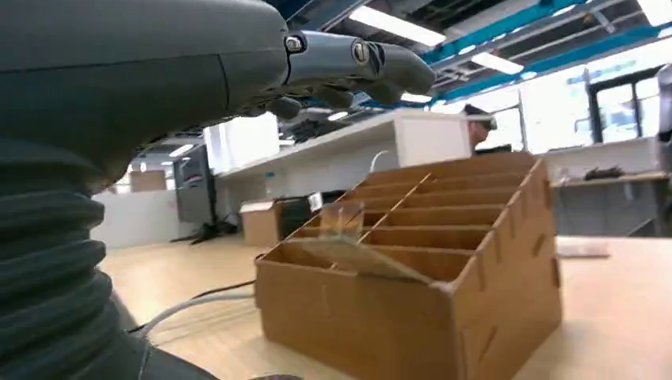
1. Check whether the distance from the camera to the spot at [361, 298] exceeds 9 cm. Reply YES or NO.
YES
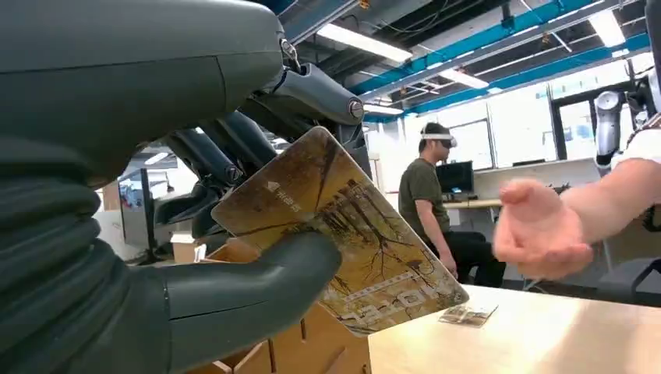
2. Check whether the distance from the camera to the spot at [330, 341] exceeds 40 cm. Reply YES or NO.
NO
